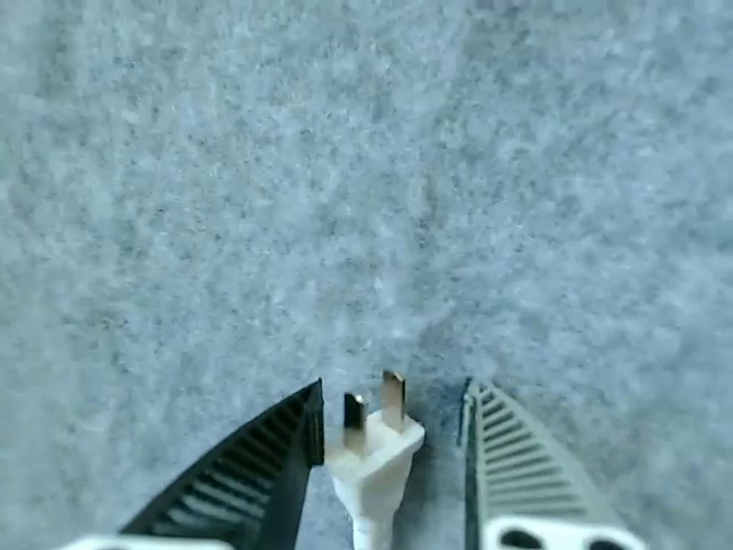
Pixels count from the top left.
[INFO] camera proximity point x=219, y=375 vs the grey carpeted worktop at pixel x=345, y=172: the grey carpeted worktop at pixel x=345, y=172
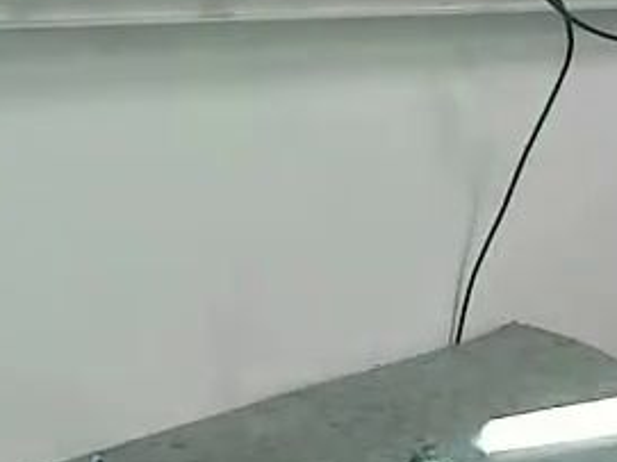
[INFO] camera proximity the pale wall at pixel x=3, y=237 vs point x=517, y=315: the pale wall at pixel x=3, y=237
